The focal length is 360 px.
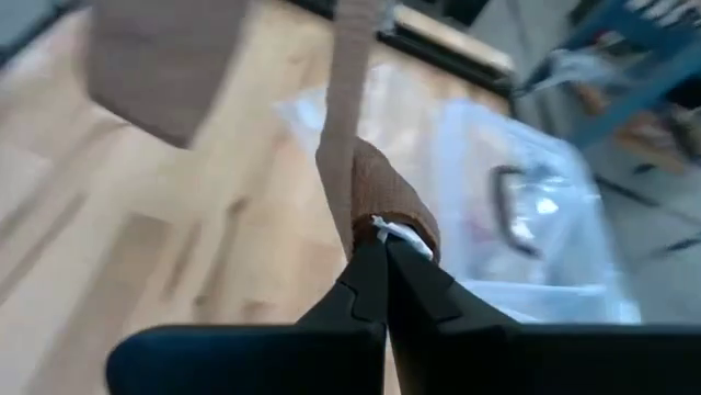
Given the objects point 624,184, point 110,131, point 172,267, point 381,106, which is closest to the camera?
point 172,267

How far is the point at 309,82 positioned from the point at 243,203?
24.3 cm

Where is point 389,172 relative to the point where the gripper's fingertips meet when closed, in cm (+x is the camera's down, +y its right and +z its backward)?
(-2.8, 0.6, -3.5)

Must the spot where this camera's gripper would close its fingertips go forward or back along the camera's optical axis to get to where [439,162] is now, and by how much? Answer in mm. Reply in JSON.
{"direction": "forward", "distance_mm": 236}

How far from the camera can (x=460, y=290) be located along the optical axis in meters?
0.07

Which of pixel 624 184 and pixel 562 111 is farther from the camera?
pixel 624 184

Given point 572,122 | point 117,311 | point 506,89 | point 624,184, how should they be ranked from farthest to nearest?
point 624,184, point 572,122, point 506,89, point 117,311

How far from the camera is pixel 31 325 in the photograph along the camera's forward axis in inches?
10.86

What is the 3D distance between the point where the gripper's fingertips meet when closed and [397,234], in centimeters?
0.8

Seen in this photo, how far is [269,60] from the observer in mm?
547

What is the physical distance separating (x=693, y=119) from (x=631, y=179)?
1.676ft

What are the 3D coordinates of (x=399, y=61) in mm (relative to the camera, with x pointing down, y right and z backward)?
(-253, 96, -675)

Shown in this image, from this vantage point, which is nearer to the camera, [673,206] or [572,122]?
[572,122]

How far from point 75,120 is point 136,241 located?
16.2cm

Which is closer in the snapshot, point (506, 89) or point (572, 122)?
point (506, 89)

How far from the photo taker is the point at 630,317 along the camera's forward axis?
300 millimetres

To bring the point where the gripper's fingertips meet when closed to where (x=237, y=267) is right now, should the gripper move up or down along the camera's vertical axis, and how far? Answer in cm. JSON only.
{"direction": "down", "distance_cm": 5.4}

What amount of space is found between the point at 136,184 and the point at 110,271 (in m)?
0.10

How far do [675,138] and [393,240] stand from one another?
89.29 inches

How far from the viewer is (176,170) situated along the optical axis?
395 millimetres

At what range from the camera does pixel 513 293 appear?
27.9 cm

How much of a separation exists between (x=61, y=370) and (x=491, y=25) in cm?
316.9

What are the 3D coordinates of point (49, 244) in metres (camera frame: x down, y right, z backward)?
(0.043, -0.265, -0.312)

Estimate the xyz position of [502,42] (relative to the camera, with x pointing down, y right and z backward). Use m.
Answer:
(-1.157, 1.160, -2.673)

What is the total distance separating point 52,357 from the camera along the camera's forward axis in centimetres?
26.9

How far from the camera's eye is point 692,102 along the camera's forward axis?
6.206 ft

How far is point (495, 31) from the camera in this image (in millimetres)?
2729
